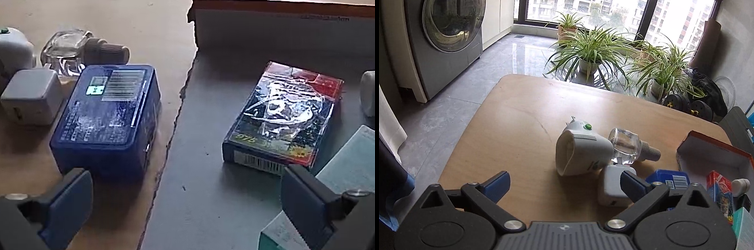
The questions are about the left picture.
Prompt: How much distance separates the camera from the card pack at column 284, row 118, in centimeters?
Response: About 27.6 cm

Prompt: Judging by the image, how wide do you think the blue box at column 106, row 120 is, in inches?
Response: About 2.6 in

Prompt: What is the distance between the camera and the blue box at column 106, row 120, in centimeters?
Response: About 27.4 cm

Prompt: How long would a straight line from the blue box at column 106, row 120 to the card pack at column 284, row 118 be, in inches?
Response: About 4.6 in

